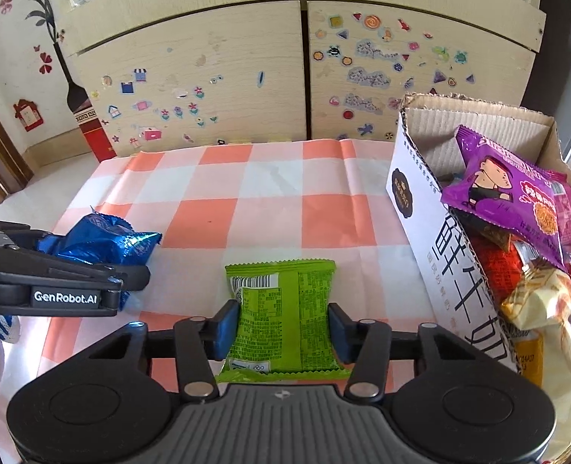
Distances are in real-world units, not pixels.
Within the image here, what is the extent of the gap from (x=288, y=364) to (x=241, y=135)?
0.260m

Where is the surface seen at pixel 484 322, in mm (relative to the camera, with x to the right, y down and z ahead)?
(90, 39, 98)

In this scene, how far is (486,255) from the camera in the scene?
5.39 inches

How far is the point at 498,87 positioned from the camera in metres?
0.215

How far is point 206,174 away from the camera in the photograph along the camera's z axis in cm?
26.8

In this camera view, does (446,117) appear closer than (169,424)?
No

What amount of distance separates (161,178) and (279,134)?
138 mm

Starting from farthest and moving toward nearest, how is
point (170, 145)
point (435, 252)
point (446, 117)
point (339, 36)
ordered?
point (170, 145), point (339, 36), point (446, 117), point (435, 252)

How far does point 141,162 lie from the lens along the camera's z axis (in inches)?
11.77

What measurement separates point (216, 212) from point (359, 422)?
0.673ft

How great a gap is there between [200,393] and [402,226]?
189 mm

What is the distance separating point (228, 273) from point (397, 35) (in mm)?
255

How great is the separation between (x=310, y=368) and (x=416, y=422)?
83mm

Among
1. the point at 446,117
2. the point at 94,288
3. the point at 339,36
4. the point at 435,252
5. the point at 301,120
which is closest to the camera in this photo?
the point at 94,288

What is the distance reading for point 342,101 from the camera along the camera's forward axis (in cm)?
26.7

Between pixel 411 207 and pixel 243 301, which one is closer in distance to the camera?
pixel 243 301

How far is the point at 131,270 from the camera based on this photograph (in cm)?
16.3

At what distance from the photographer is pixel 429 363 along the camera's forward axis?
63 mm

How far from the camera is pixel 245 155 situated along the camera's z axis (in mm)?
286

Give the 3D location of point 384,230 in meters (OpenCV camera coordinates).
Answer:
(0.074, -0.001, 0.202)

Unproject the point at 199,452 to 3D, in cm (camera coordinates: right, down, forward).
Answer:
(-1.5, 3.8, 3.6)

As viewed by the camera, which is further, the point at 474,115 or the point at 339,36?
the point at 339,36

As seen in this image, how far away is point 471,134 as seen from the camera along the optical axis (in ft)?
0.559
